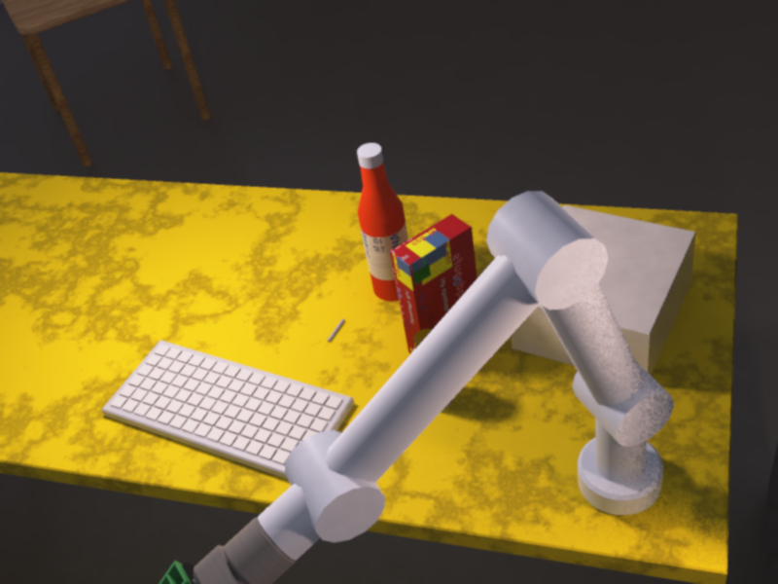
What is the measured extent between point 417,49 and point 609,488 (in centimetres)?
231.5

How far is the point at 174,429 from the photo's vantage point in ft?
3.994

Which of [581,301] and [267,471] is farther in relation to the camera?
[267,471]

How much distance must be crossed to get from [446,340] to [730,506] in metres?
1.181

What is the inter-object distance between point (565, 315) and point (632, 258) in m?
0.410

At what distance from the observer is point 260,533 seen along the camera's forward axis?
87.8cm

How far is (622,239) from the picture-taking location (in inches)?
48.87

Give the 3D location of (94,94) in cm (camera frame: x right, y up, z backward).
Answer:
(-95.9, 64.2, -321.6)

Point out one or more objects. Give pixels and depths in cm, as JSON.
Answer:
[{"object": "box", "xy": [433, 273], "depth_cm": 116.7}, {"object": "bottle", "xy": [379, 221], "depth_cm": 125.3}]

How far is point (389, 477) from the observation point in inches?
44.76

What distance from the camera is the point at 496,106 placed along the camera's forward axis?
283.9 cm

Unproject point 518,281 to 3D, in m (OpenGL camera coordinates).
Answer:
(0.104, 0.008, -0.793)

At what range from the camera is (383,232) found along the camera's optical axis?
1.264 m

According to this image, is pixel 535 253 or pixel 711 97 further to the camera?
pixel 711 97

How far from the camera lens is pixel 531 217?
0.788m

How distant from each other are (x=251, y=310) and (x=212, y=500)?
305 millimetres

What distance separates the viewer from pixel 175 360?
4.282 ft
